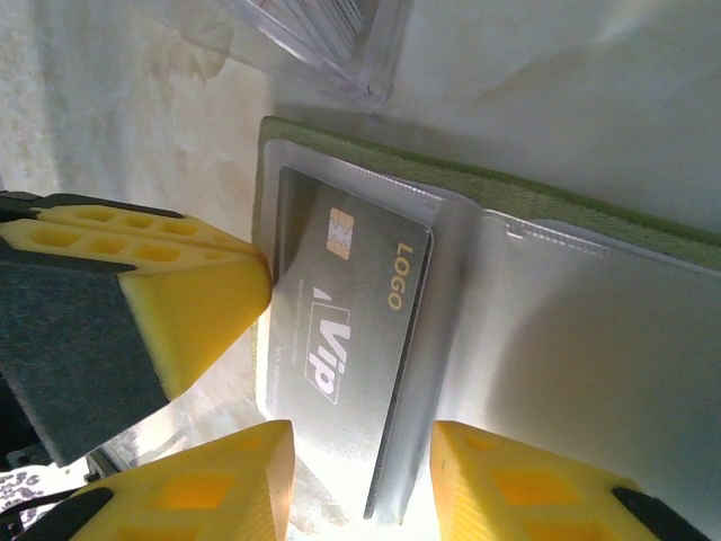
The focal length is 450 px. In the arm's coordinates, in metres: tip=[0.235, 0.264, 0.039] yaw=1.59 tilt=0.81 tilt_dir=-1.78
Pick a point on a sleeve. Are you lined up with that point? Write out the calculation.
Sleeve: pixel (338, 304)
Spot straight below the gripper: (409, 414)
Gap right in the picture ≈ -0.023 m
Gap up in the picture ≈ 0.021 m
Picture right, in the arm's axes = (cos(yaw), sin(yaw)) = (cos(1.59), sin(1.59)) = (-0.019, 1.000)
Picture up, in the arm's axes = (-sin(yaw), cos(yaw)) = (-1.000, -0.019)
Move = gap right × picture right + gap up × picture up = -0.023 × (-0.019, 1.000) + 0.021 × (-1.000, -0.019) = (-0.021, -0.023) m
Target = tip + move = (0.235, 0.264) + (-0.021, -0.023) = (0.214, 0.241) m
Distance to move = √((-0.021)² + (-0.023)²) = 0.031 m
Lined up (within 0.02 m)? 0.031 ≥ 0.02, so no
